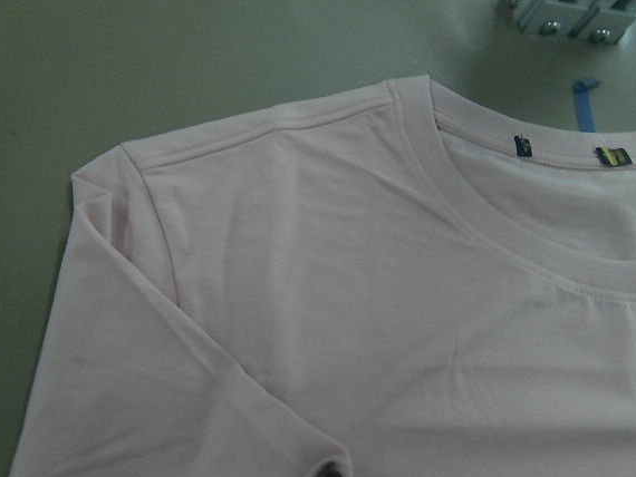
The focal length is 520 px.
**Question:** Depth-wise, the point at [310, 50] or the point at [228, 429]: which comes first?
**Answer:** The point at [228, 429].

**Question:** i need the depth for the point at [488, 242]
No need to be exact.
**Answer:** About 0.24 m.

**Question:** In this image, is the point at [145, 44] over 0.51 m away from the camera?
**Answer:** Nope.

**Question:** Which is farther out, the point at [605, 200] or the point at [166, 310]?
**Answer:** The point at [605, 200].

